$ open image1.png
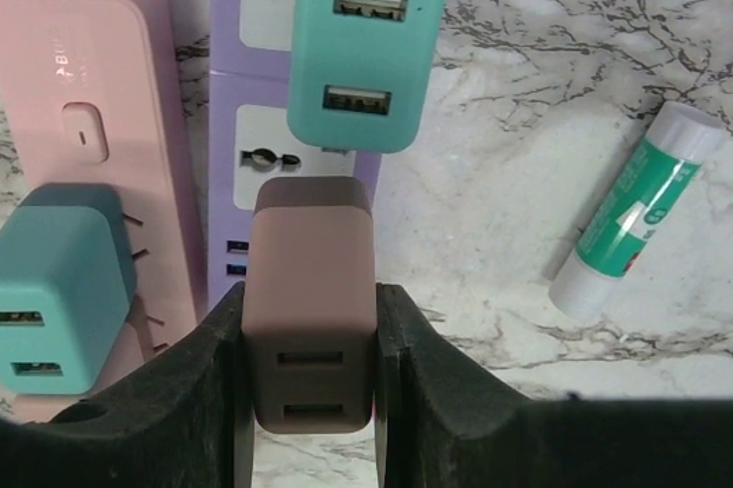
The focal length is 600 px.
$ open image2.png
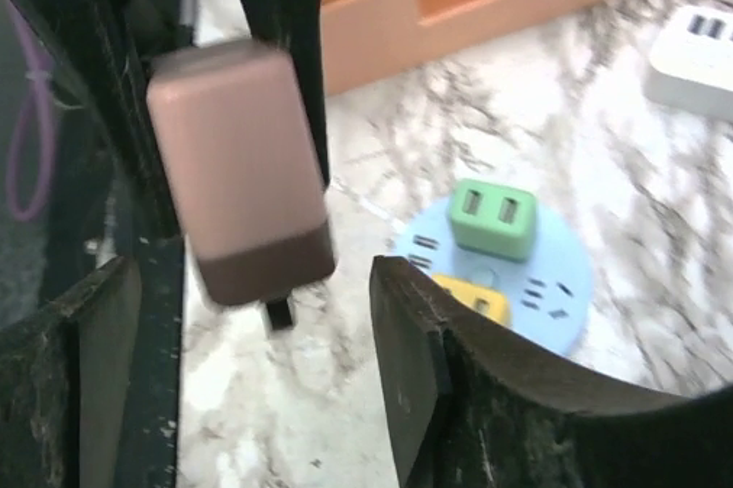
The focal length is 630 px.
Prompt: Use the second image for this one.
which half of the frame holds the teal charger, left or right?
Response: Right

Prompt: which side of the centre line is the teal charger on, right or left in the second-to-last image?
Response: Left

